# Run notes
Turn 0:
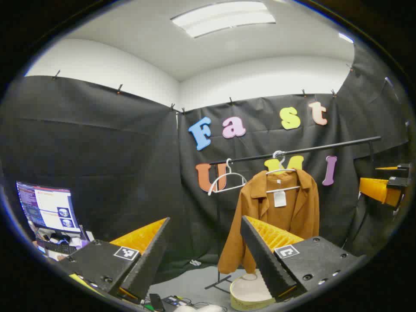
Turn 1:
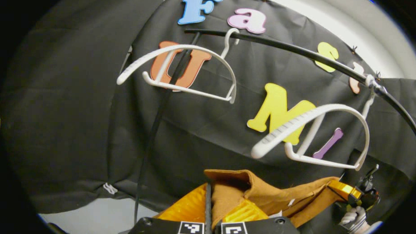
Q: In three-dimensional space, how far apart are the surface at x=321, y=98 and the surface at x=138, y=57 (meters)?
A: 1.109 meters
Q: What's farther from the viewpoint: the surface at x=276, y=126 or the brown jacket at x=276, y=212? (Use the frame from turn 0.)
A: the surface at x=276, y=126
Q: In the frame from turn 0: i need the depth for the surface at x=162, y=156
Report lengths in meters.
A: 1.220 meters
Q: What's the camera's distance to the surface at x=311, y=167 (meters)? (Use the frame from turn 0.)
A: 0.915 meters
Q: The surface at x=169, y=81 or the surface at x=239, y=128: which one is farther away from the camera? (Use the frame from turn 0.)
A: the surface at x=169, y=81
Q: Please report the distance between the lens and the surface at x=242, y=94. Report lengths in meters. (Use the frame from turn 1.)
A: 0.723 meters
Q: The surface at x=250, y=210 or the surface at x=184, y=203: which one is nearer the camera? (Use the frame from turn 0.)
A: the surface at x=250, y=210
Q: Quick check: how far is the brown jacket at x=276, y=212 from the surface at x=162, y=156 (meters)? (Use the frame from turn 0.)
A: 1.051 meters
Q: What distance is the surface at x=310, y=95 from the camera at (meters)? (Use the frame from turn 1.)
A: 0.653 meters
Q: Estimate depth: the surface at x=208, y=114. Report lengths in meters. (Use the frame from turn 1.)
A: 0.768 meters
